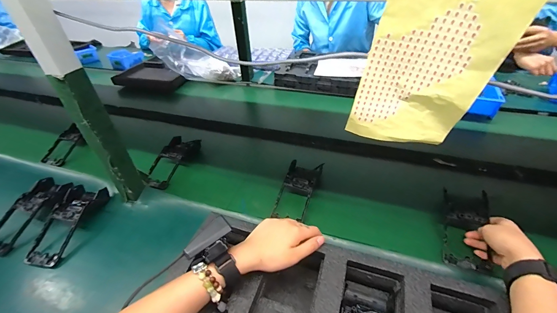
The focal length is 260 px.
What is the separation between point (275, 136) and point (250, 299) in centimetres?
55.5

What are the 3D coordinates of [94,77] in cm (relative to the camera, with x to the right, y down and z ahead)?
(-88.0, -37.7, 125.6)

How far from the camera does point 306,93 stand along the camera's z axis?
1.058 metres

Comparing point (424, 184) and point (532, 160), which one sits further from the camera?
point (532, 160)

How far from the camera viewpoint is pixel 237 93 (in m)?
1.157

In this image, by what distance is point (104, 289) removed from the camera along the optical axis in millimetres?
514

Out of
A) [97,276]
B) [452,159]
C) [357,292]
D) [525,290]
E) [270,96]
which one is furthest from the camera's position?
[270,96]

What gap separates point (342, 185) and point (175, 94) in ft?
2.919

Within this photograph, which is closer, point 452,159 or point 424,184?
point 424,184

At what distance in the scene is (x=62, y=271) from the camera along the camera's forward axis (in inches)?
20.16

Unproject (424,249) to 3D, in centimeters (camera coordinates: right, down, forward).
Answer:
(27.7, 17.6, 49.7)

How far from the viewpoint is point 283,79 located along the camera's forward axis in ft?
3.455

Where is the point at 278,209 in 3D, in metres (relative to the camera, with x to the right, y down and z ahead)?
(0.000, 0.117, 0.584)

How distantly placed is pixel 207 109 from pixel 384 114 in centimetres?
103.2

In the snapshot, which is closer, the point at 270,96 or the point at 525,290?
the point at 525,290

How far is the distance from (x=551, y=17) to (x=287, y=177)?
1343 millimetres

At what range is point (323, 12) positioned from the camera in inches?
55.59

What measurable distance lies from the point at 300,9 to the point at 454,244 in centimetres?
142.3

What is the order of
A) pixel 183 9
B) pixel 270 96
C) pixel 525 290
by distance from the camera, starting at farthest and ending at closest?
pixel 183 9, pixel 270 96, pixel 525 290

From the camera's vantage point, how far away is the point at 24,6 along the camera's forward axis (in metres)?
0.360

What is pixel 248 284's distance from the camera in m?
0.387

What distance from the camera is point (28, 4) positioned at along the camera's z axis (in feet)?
1.191

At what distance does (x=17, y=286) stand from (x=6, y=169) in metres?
0.350
